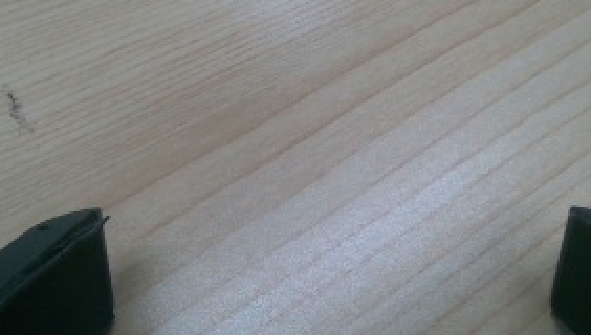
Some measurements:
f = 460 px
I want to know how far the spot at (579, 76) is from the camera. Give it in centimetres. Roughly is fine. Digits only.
13
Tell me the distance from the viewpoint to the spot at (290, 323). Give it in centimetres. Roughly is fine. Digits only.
9
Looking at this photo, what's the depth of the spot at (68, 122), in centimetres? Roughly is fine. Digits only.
12
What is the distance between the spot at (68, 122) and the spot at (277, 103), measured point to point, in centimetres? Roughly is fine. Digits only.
5
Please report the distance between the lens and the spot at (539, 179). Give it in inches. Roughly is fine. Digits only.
4
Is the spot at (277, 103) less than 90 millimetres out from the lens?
No
